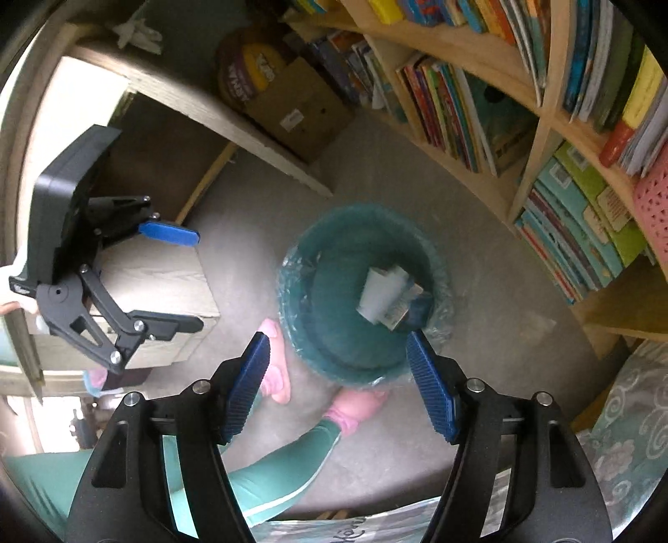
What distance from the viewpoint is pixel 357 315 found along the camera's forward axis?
0.53 meters

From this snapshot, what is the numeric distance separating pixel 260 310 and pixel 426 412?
540 mm

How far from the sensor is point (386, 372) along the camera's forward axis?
0.974 ft

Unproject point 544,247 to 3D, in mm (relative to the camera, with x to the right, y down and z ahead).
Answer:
(383, -45, 358)

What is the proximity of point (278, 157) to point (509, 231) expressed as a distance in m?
0.51

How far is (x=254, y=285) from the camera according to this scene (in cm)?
76.4

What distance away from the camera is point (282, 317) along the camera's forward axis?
36.7 centimetres

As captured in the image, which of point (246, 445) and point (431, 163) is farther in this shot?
point (246, 445)

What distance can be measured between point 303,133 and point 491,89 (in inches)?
18.57

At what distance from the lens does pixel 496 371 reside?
43.7 cm

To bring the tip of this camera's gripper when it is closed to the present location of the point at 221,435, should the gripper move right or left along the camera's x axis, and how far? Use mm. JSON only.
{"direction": "left", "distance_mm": 37}

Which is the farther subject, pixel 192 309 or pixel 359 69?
pixel 192 309

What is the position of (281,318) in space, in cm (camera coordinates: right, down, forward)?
(-8.2, 6.8, 36.7)

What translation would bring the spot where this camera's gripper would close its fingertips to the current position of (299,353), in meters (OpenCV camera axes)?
(-0.054, 0.078, 0.215)

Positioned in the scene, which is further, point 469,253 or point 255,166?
point 255,166

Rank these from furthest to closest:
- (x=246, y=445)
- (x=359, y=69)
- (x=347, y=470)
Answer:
(x=246, y=445) > (x=347, y=470) > (x=359, y=69)

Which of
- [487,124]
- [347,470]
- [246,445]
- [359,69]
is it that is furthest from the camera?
[246,445]

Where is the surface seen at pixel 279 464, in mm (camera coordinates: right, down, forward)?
(-91, 302, 313)

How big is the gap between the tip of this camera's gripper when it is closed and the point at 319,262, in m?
0.30

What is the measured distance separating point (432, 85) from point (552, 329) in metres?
0.53

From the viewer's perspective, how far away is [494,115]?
13.64 inches

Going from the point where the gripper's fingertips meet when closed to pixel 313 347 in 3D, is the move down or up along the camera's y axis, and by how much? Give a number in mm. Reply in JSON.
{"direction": "down", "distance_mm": 76}

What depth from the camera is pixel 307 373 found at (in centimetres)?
64.5

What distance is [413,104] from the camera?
0.41 m

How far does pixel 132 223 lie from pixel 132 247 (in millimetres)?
735

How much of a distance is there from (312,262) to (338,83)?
511 mm

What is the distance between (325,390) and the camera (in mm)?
616
